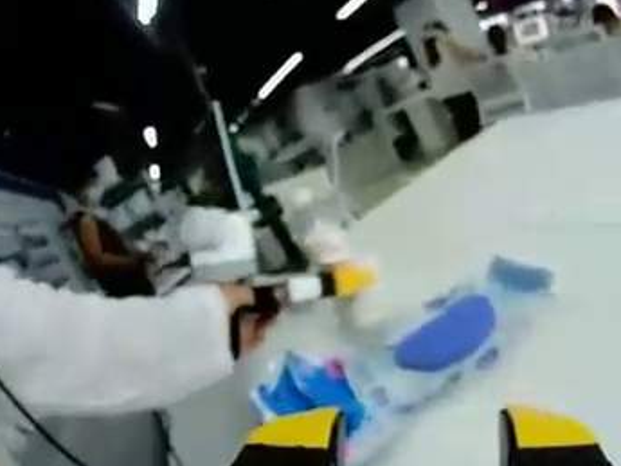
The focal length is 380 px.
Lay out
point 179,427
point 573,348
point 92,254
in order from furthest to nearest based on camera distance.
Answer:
point 92,254 > point 179,427 > point 573,348

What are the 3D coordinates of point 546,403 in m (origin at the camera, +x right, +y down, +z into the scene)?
(0.161, 0.125, 0.214)

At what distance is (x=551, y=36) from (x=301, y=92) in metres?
3.177

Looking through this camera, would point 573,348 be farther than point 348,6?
No

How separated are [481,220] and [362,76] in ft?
14.626

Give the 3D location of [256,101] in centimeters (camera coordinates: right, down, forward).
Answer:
(-80.1, -176.0, 497.9)

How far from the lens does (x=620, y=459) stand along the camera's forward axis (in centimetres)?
13.9

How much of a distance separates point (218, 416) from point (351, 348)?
8.27 inches

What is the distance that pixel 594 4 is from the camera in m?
2.020

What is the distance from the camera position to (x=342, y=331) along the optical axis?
0.481 metres

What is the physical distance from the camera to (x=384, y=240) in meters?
0.686

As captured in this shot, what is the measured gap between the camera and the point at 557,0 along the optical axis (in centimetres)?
242.8

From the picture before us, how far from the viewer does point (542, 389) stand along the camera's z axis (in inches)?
8.94

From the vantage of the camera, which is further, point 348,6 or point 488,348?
point 348,6

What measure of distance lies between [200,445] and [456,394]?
0.333 metres

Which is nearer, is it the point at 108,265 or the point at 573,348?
the point at 573,348

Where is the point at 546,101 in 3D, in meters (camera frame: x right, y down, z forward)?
(0.688, -0.413, 0.944)

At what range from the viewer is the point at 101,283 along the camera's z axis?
2.360 m

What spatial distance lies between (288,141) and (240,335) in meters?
4.834

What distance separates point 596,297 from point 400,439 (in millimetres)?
214

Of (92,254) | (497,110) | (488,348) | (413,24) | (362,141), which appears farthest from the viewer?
(362,141)

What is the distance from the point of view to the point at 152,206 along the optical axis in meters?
4.082

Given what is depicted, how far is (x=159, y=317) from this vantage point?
1.050 ft
